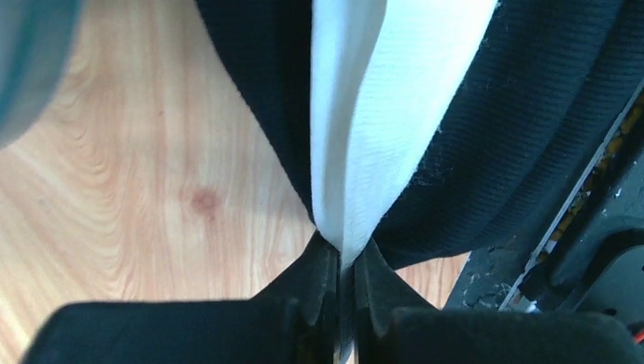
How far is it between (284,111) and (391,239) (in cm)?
6.4

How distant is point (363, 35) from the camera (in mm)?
98

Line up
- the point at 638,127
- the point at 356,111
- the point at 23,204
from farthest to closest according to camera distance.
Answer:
1. the point at 23,204
2. the point at 638,127
3. the point at 356,111

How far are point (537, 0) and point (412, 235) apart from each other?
8.8 centimetres

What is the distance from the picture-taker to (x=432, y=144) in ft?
0.441

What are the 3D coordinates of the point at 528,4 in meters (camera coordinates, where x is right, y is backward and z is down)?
(0.059, -0.110, -0.050)

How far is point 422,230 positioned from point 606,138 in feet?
0.248

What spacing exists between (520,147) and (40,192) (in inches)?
7.68

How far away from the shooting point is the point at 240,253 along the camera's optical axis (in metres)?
0.188

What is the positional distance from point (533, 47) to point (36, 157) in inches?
7.43

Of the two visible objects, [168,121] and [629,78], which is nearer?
[629,78]

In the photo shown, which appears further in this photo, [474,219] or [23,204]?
[23,204]

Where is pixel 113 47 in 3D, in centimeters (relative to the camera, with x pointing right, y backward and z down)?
(-6.9, -13.7, -4.4)

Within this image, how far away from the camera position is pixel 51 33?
135mm

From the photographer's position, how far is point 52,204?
0.186 m

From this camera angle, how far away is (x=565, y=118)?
0.412 ft

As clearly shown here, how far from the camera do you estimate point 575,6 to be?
10.6 centimetres

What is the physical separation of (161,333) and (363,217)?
8.8 cm

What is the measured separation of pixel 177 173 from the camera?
6.50 inches

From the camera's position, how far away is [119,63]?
140 mm

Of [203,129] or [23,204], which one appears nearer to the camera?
[203,129]

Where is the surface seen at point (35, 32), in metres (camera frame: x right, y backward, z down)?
(-0.091, -0.133, -0.047)

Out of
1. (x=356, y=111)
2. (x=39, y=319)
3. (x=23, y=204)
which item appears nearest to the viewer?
(x=356, y=111)
